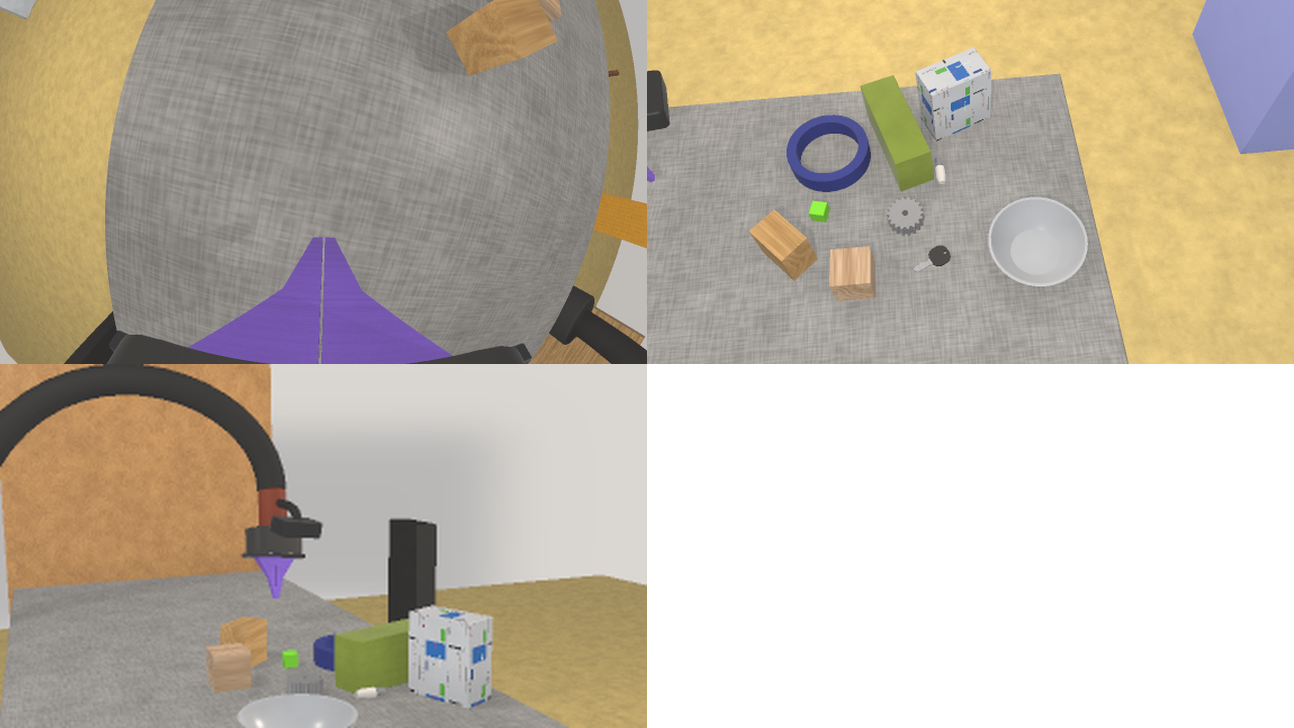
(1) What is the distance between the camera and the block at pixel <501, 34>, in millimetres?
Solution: About 99 mm from the camera.
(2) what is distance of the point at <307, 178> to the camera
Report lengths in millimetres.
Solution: Roughly 144 mm.
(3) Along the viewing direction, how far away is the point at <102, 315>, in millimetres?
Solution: I'd estimate 1050 mm.
